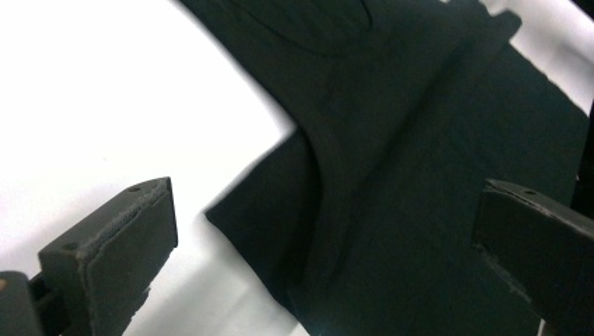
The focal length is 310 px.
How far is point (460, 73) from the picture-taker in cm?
27.0

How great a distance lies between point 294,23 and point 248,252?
0.168 metres

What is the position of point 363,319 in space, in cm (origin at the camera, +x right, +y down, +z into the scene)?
(3.5, 8.0, 15.9)

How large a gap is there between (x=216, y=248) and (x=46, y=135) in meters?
0.098

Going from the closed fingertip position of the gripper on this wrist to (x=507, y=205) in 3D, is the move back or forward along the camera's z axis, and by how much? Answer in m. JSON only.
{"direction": "back", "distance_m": 0.036}

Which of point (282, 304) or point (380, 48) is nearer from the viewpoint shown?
point (282, 304)

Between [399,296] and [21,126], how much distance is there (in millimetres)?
212

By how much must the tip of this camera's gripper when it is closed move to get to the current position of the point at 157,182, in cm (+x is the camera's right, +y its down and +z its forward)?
(-4.9, -0.3, -2.8)

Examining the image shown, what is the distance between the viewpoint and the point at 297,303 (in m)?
0.153

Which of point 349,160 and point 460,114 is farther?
point 460,114

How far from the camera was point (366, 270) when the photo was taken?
0.171m

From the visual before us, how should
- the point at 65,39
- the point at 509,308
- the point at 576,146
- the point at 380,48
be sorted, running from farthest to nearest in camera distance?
the point at 576,146, the point at 380,48, the point at 509,308, the point at 65,39

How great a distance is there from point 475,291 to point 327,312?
105 millimetres

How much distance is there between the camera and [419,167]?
21.5 cm

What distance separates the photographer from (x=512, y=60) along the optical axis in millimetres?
316

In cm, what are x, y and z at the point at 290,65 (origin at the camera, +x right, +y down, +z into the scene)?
(-0.4, -7.0, 20.7)

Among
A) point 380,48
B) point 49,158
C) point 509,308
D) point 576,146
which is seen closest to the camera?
point 49,158

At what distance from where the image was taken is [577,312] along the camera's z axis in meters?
0.061

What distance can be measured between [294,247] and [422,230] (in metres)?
0.089

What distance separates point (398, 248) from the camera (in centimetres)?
18.4

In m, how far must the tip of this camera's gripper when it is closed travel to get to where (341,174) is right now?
0.075

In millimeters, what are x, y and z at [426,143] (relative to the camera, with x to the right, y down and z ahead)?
(96, -18, 226)

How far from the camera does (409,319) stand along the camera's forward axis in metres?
0.168

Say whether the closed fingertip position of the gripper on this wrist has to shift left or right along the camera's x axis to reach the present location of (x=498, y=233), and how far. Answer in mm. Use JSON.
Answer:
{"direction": "right", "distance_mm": 44}

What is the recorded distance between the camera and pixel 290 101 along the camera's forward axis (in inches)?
7.66

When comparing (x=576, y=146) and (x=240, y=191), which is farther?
(x=576, y=146)

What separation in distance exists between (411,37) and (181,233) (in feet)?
0.805
